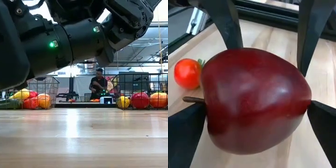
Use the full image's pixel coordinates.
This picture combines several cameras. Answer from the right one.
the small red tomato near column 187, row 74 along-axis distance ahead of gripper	0.05 m
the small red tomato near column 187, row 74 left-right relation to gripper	left
